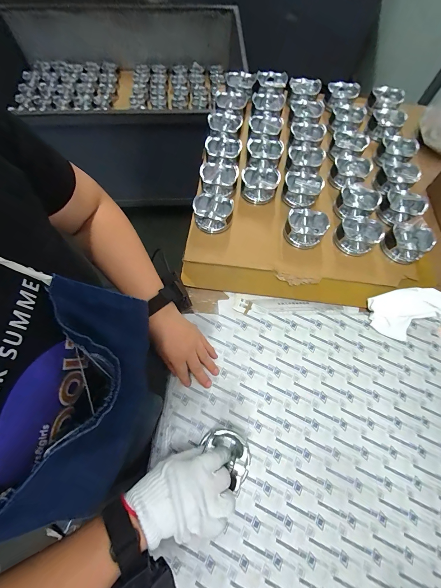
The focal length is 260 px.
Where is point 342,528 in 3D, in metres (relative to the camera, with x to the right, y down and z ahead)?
(0.174, 0.335, 0.369)

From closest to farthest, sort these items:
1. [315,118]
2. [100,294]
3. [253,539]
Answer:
[100,294] < [253,539] < [315,118]

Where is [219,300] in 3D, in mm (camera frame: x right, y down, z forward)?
(-2, 13, 509)

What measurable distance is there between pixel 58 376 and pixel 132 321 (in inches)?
3.14

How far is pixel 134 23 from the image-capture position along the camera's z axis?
1.324 m

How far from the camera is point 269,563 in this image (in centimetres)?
35.3

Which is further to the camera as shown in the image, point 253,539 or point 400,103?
point 400,103

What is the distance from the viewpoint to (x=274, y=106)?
2.186 ft

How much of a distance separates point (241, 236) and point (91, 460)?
455 mm

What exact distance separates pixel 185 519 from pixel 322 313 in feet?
1.230

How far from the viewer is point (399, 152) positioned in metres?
0.609

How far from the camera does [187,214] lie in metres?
1.306

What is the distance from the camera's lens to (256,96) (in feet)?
2.232

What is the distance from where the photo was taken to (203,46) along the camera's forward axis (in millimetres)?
1347

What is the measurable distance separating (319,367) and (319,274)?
186mm

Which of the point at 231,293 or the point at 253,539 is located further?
the point at 231,293

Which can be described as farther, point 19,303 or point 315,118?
point 315,118

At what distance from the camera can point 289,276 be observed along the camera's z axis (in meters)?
0.521

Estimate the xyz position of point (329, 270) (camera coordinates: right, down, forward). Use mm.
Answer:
(224, -49, 531)

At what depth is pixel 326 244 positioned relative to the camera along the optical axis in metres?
0.546

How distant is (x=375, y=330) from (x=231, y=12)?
157.0cm

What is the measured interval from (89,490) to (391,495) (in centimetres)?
42.2

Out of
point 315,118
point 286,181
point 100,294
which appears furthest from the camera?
point 315,118
